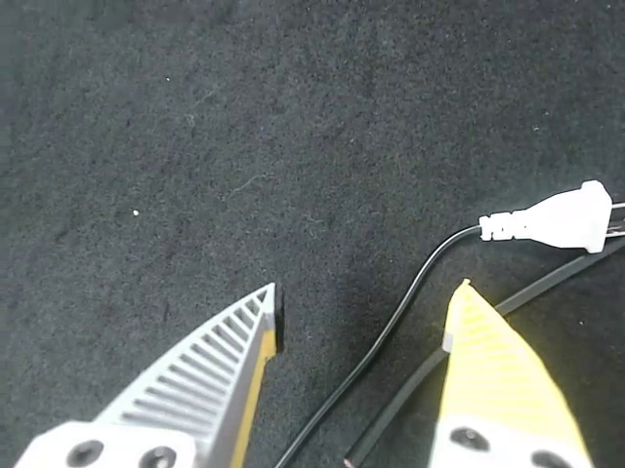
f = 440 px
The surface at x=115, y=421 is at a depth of 3.2in.
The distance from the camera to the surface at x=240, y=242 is 6.6in.
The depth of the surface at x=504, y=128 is 6.7in.
